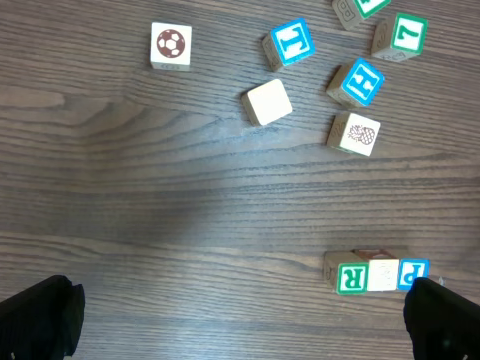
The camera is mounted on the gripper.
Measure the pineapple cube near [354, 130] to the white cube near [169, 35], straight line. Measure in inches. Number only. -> 6.7
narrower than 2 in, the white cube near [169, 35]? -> Yes.
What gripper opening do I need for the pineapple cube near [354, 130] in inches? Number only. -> 1.5
